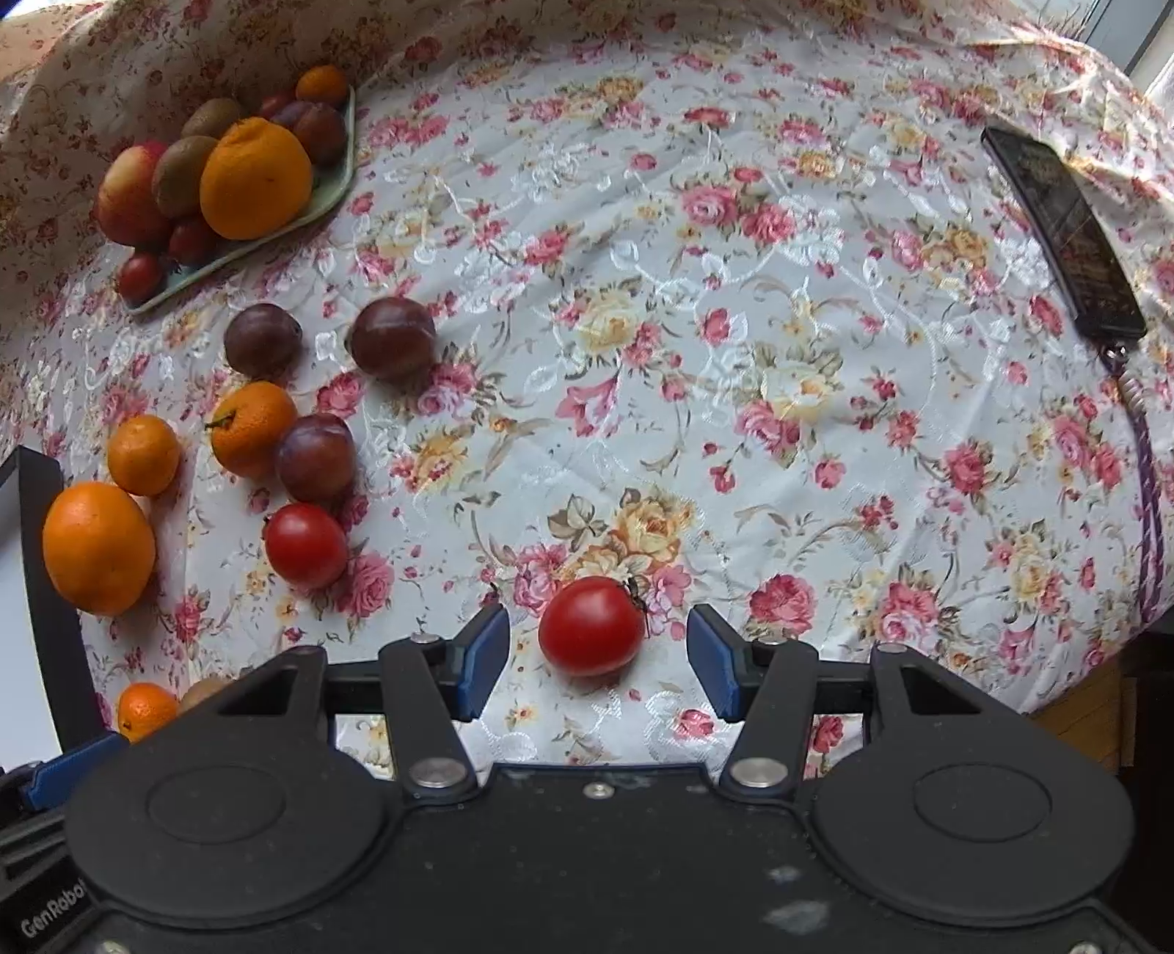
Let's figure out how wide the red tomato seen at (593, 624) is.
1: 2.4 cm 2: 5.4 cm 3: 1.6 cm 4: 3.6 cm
4
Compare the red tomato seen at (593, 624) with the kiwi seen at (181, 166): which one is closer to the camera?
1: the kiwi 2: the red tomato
2
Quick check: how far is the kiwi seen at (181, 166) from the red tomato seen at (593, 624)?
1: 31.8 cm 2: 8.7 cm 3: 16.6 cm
1
